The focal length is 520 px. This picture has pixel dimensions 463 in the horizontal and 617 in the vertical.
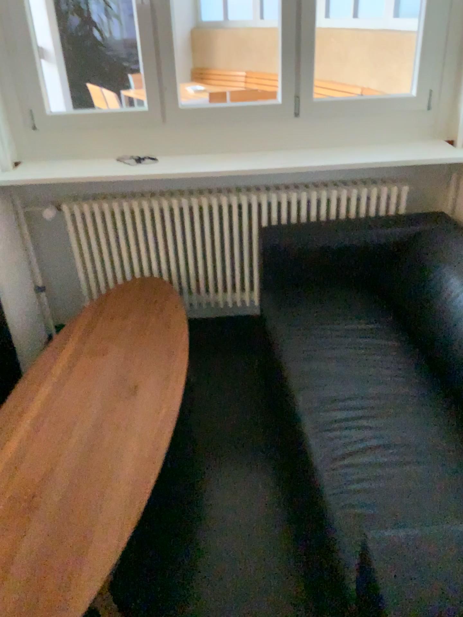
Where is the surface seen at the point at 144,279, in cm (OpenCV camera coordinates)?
(-41, -11, 249)

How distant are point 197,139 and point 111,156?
0.43 meters

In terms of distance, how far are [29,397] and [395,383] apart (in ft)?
4.02

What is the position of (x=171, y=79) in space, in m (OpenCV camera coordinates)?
(-0.27, -1.00, 2.32)

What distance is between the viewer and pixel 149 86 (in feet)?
7.82

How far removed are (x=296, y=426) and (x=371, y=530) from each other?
716 mm

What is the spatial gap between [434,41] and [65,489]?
2.44 meters

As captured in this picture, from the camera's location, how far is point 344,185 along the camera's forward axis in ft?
7.91

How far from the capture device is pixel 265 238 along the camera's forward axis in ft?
7.29

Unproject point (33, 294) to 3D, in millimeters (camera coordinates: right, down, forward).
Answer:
(-939, -37, 2469)

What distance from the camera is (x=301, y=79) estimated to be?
7.66ft

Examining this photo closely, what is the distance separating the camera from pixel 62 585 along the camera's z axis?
3.79 ft

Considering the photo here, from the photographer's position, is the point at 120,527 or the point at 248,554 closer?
the point at 120,527

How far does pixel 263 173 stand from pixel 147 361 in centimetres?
98

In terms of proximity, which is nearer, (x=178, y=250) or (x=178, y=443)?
(x=178, y=443)

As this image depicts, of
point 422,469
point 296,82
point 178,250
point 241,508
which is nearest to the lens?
point 422,469

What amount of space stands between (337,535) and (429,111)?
78.9 inches

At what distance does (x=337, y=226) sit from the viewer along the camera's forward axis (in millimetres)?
2318

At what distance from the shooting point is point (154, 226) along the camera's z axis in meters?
2.52

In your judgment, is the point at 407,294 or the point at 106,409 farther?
the point at 407,294

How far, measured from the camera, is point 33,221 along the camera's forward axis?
2.51 metres

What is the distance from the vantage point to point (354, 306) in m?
2.15

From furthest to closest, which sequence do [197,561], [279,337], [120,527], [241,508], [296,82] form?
[296,82] > [279,337] > [241,508] > [197,561] > [120,527]
